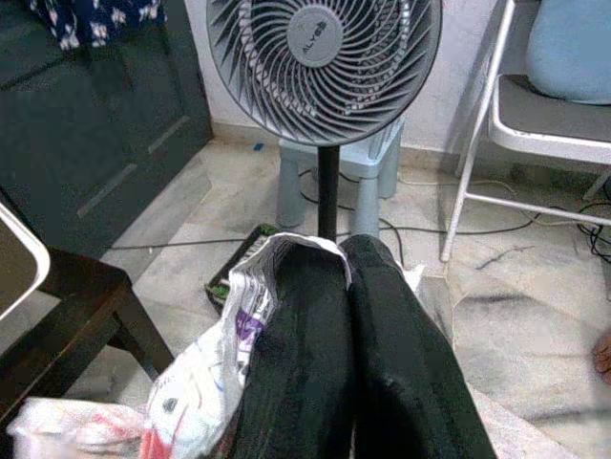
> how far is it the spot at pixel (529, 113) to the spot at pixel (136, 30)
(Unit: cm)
roughly 101.9 centimeters
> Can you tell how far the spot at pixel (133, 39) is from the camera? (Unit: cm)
roughly 106.3 centimeters
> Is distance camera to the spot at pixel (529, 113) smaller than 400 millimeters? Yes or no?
no
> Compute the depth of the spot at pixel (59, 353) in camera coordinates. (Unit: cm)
roughly 43.5 centimeters
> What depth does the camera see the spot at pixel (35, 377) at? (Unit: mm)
roughly 415 millimeters
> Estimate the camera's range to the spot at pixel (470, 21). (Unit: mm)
roughly 1016 millimeters
